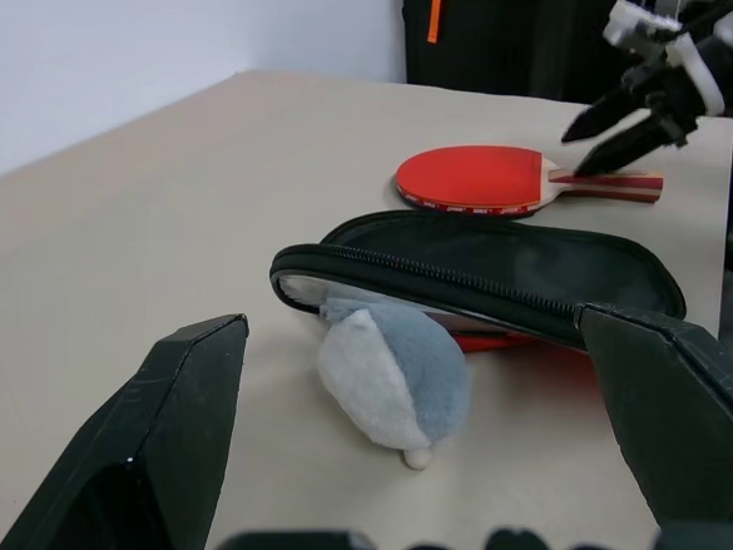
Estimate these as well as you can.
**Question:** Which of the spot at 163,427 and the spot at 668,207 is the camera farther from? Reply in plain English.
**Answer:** The spot at 668,207 is further.

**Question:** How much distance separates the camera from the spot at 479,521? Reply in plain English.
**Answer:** Estimated at 8.5 inches.

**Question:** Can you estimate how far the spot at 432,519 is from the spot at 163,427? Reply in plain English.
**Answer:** I get 7.3 inches.

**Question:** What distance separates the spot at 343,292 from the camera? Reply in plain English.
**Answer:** I'd estimate 9.5 inches.

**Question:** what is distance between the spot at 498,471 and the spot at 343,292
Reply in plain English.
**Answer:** I get 4.5 inches.

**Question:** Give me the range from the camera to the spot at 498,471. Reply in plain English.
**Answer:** It's roughly 9.2 inches from the lens.

